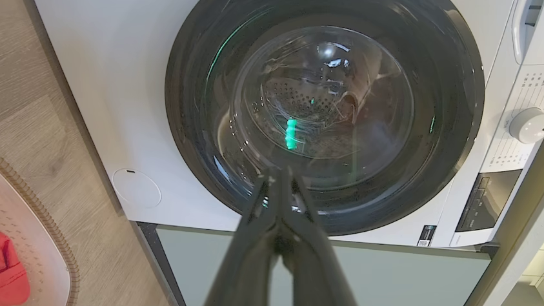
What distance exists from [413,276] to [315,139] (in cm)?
44.8

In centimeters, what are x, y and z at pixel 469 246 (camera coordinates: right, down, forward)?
(42.7, 20.4, 67.0)

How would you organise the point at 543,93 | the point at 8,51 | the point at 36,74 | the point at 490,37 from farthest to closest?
the point at 36,74 → the point at 8,51 → the point at 543,93 → the point at 490,37

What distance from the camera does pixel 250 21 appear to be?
1.406ft

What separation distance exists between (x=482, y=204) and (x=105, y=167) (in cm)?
76.0

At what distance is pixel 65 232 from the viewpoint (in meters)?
0.633

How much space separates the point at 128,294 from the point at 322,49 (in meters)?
0.802

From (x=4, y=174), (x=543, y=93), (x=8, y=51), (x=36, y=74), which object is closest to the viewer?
(x=4, y=174)

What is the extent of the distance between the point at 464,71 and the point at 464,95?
3.8 centimetres

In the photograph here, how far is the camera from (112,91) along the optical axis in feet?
1.838

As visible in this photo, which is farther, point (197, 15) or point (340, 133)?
point (340, 133)

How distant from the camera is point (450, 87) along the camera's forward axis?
1.401 ft

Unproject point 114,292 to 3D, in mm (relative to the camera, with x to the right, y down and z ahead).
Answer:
(-384, 340, 801)

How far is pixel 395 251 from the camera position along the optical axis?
70.1cm

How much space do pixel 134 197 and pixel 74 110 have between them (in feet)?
0.726

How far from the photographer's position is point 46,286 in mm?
449

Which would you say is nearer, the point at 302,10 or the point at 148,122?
the point at 302,10

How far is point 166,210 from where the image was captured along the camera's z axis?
73.1 centimetres

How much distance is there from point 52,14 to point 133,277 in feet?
2.211

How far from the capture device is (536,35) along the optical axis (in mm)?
380

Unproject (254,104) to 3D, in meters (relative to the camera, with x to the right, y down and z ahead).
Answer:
(-0.029, -0.082, 0.535)

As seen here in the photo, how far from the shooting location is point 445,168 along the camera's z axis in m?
0.503

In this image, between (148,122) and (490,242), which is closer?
(148,122)
